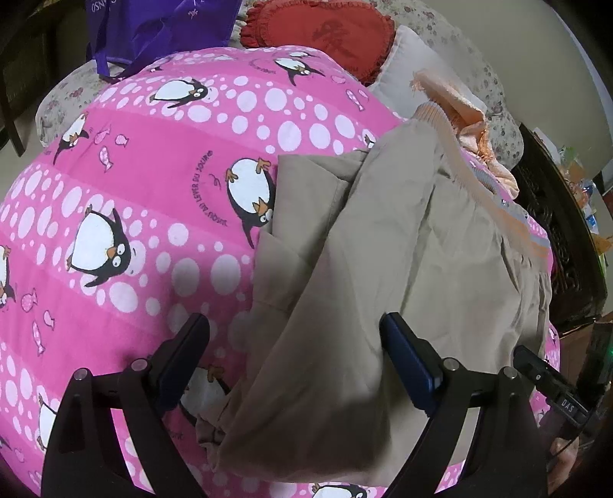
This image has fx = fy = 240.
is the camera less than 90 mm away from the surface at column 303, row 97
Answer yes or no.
no
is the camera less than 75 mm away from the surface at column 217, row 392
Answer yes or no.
no
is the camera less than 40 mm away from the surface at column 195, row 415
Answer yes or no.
no
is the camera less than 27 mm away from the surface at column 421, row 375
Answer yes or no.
no
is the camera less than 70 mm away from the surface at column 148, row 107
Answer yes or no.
no
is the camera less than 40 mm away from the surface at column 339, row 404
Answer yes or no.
no
